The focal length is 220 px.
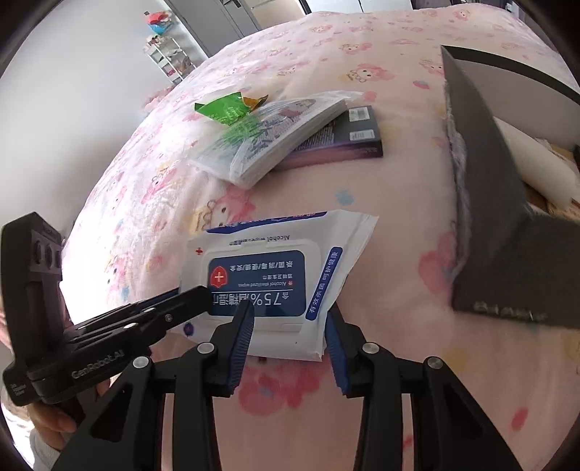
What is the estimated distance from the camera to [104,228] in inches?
13.83

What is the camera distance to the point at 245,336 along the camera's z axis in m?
0.10

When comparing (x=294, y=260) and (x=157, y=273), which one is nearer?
(x=294, y=260)

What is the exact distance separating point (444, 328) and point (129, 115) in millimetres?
2572

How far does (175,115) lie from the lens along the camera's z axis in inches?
19.75

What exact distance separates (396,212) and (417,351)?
10.6 centimetres

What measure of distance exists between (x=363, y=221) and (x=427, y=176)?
0.10 meters

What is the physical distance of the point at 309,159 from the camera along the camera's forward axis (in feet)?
0.69

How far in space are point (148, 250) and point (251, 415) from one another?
0.22 metres

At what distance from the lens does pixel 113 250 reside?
0.28 meters

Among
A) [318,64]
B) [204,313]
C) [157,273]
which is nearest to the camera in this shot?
[204,313]

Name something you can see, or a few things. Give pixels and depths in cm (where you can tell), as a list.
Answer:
- dark purple book [348, 138]: 19.4 cm
- plastic-wrapped white booklet [268, 141]: 20.9 cm
- dark grey open box [500, 217]
- green wrapper [225, 109]: 30.0 cm

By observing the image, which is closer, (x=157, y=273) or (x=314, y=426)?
(x=314, y=426)

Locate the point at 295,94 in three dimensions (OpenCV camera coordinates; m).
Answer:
(0.014, -0.258, 0.310)

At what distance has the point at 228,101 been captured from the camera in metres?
0.28

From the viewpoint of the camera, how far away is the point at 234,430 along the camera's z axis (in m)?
0.12

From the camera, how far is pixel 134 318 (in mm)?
101

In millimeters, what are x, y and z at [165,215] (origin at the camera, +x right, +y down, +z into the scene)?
(-164, -44, 267)
